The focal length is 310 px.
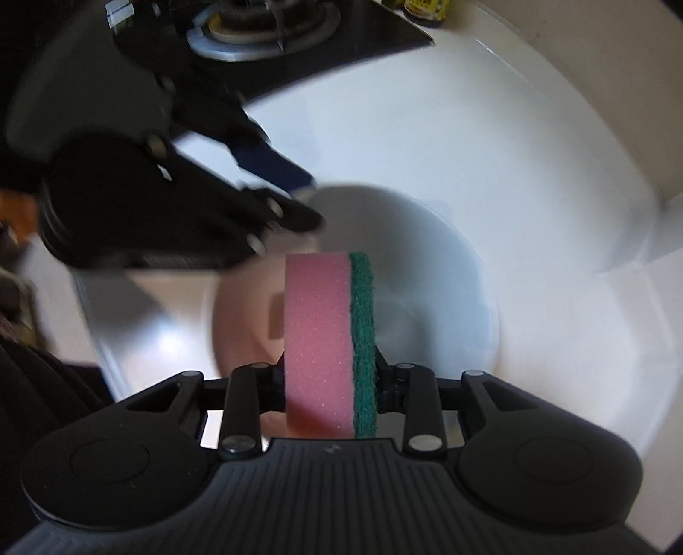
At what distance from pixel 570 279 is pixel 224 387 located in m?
0.32

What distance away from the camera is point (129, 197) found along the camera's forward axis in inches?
3.36

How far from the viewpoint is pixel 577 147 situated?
301 millimetres

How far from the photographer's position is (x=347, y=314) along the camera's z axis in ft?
0.32

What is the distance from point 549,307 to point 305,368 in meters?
0.26

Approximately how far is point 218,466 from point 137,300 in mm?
214

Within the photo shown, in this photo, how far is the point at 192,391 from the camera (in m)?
0.07

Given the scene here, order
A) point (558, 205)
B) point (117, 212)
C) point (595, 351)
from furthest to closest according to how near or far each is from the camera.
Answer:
point (558, 205) > point (595, 351) > point (117, 212)

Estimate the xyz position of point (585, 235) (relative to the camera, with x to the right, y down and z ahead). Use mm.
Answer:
(284, -43, 274)

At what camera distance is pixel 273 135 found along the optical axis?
26.9cm

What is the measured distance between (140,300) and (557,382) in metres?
0.36

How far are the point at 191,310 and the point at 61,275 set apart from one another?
148mm

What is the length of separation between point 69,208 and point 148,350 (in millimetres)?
174

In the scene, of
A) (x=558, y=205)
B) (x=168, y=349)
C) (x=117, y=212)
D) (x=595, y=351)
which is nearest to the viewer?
(x=117, y=212)

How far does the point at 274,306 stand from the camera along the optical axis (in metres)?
0.22

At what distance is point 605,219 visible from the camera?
0.28 meters

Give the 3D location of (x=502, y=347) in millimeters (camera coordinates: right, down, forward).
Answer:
(139, 60, 232)

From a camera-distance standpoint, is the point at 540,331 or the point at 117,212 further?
the point at 540,331

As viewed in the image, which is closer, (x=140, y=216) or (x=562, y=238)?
(x=140, y=216)

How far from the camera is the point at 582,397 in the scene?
224mm

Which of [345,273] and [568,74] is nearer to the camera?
[345,273]

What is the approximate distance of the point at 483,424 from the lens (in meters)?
0.06

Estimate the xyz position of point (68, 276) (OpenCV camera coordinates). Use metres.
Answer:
(-0.238, 0.003, 0.218)
